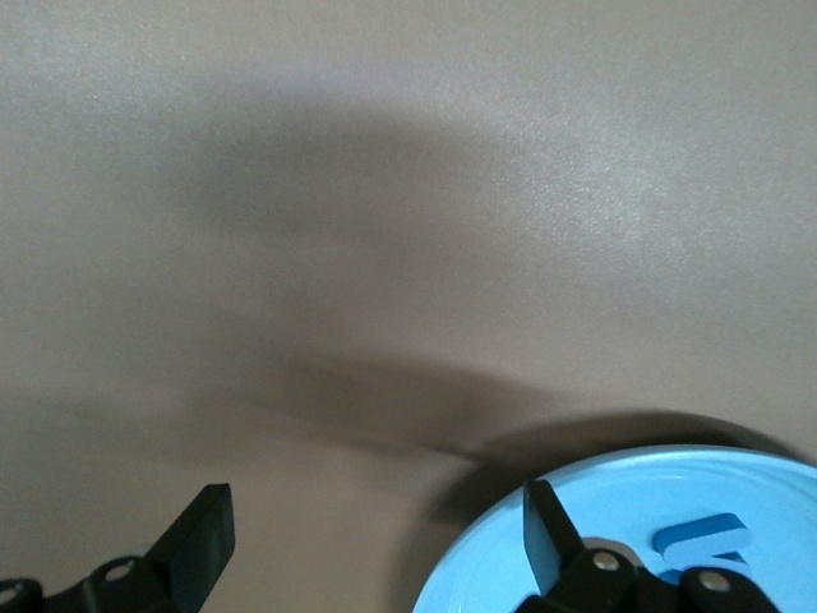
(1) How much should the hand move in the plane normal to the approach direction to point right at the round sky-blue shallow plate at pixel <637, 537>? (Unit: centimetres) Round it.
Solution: Right by 10 centimetres, then down by 3 centimetres
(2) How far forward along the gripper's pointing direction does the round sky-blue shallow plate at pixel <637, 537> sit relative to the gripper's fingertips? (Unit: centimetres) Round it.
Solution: Approximately 2 centimetres
